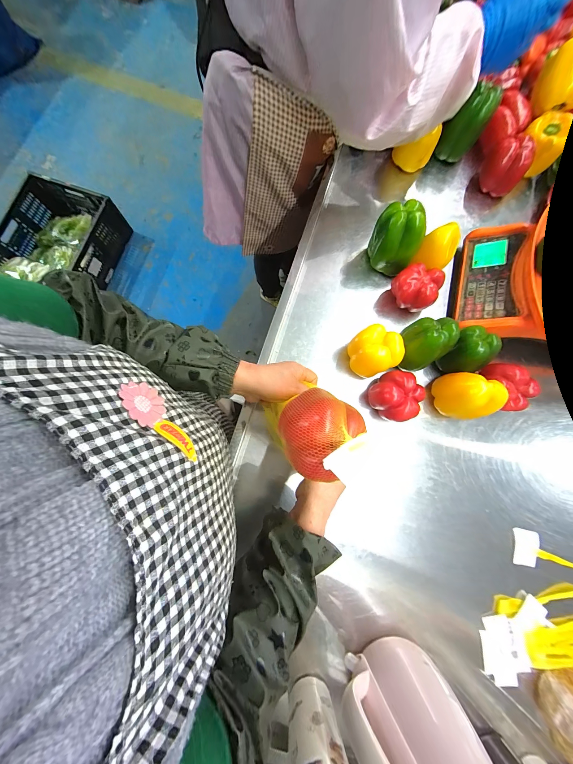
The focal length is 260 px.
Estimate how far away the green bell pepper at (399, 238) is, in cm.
50.6
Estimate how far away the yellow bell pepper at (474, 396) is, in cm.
46.9
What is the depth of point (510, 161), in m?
0.538
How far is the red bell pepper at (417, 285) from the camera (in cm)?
51.6
